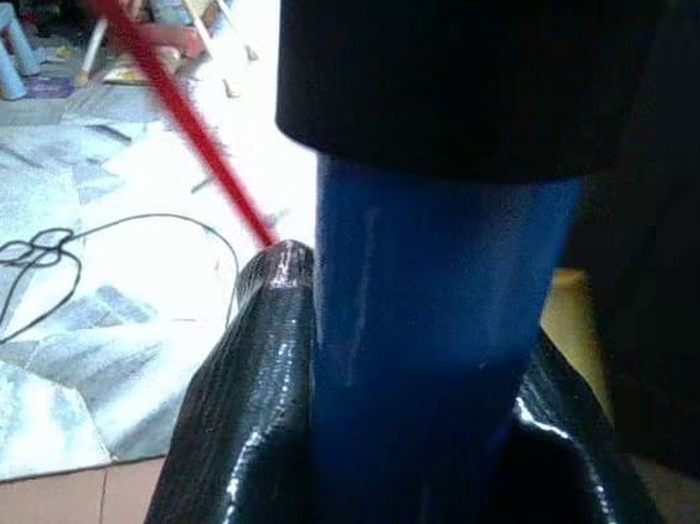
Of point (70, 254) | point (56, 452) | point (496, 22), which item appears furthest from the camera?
point (70, 254)

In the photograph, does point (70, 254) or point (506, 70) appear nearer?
point (506, 70)

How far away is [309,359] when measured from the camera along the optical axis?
0.210 ft

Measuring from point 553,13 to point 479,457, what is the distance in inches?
1.78

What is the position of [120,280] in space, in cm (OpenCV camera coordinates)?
(-53.7, 4.4, 120.6)

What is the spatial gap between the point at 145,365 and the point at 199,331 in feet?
0.425

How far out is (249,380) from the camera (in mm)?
60

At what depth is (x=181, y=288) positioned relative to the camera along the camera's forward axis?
1.203m

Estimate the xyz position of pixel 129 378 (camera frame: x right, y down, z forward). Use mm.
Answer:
(-427, 225, 1006)

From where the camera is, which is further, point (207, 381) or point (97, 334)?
point (97, 334)

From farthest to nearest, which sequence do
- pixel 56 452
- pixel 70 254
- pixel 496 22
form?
pixel 70 254 → pixel 56 452 → pixel 496 22

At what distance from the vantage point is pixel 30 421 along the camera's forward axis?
92.2 centimetres

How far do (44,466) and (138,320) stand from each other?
1.095 feet

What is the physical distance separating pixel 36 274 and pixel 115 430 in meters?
0.495

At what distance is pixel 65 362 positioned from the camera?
102.3cm

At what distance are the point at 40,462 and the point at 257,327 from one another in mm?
1006

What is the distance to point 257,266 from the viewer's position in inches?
3.24

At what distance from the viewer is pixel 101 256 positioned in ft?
4.157

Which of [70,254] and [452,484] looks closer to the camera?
[452,484]

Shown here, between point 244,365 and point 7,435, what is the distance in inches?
41.72

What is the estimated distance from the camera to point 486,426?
0.057 m

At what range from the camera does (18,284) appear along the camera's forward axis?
3.834ft

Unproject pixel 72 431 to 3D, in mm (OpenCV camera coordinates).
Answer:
(-490, 299, 917)
